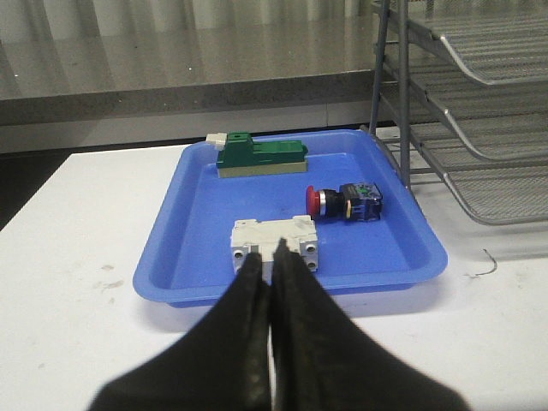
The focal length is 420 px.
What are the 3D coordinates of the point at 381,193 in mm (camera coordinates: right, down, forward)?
(119, 7, 467)

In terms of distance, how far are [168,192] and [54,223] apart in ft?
0.45

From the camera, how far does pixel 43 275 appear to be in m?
0.41

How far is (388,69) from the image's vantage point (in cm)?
53.7

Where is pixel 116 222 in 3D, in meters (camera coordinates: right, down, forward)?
(-0.182, 0.041, 0.484)

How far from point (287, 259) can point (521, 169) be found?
48.9cm

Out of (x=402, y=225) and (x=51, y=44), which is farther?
(x=51, y=44)

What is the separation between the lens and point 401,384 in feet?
0.20

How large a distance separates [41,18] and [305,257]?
1.16m

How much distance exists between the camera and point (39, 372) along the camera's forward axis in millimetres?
308

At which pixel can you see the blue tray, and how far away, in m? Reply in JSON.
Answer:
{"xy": [411, 258], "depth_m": 0.374}

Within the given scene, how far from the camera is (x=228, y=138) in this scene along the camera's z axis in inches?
21.66

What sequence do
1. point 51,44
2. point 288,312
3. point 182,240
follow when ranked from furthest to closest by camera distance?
point 51,44 > point 182,240 > point 288,312

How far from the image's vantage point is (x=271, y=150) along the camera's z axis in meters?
0.55

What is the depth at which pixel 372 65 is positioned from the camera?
66.0cm

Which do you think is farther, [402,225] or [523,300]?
[402,225]

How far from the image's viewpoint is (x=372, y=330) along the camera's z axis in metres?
0.32

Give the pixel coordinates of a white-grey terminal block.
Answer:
(274, 242)

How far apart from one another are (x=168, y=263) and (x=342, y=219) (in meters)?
0.18
